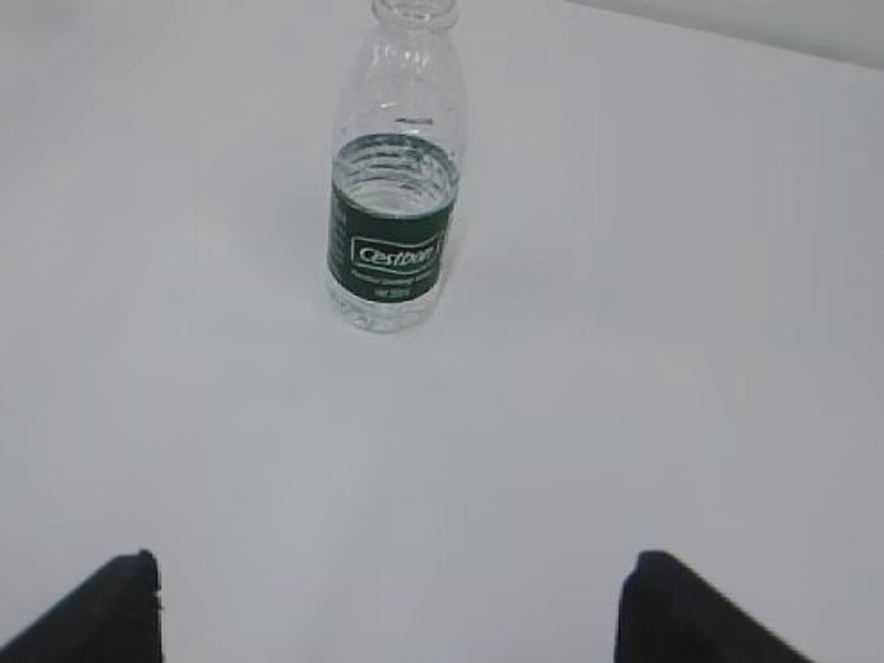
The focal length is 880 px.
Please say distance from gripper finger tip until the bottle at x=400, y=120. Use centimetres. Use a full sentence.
Measured from the fingertips, the bottle at x=400, y=120 is 28.1 cm away.

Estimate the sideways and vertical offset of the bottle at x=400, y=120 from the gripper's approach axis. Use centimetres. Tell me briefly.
Go 1.1 cm to the right and 2.7 cm up.

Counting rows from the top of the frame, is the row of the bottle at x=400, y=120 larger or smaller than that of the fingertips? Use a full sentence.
The row number is smaller for the bottle at x=400, y=120.

